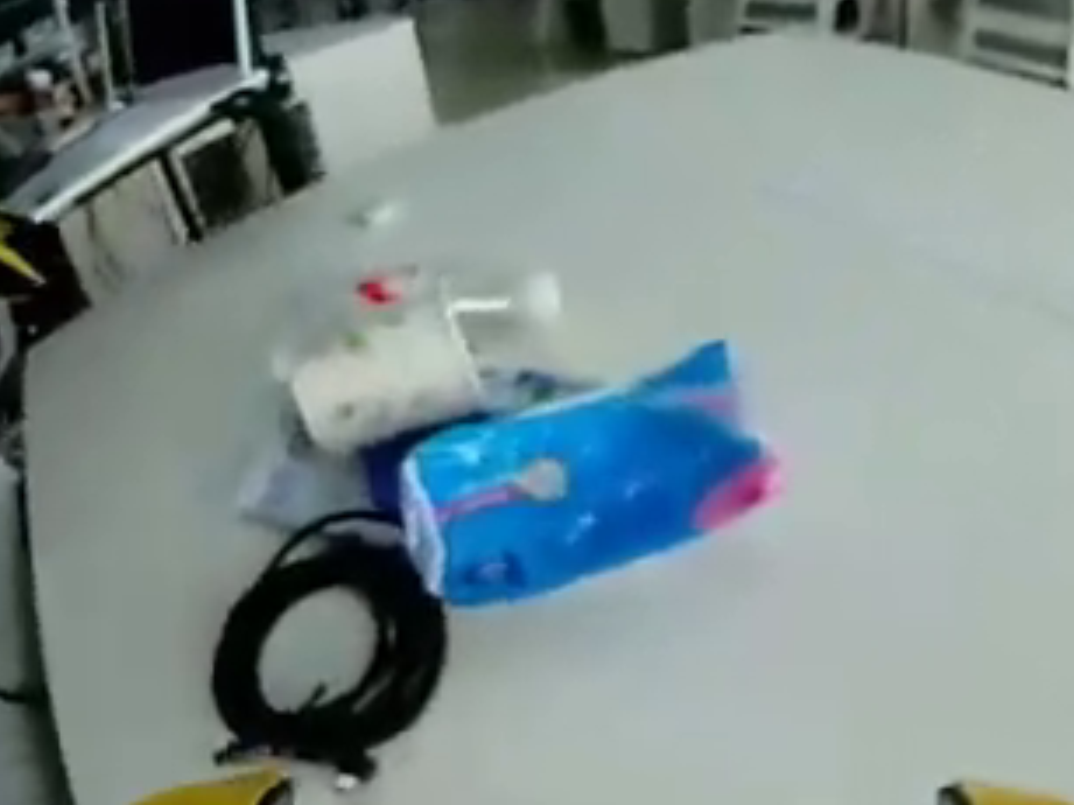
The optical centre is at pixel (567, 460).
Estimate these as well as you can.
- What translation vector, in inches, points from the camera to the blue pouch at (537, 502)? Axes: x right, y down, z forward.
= (-1.0, 0.5, 11.1)
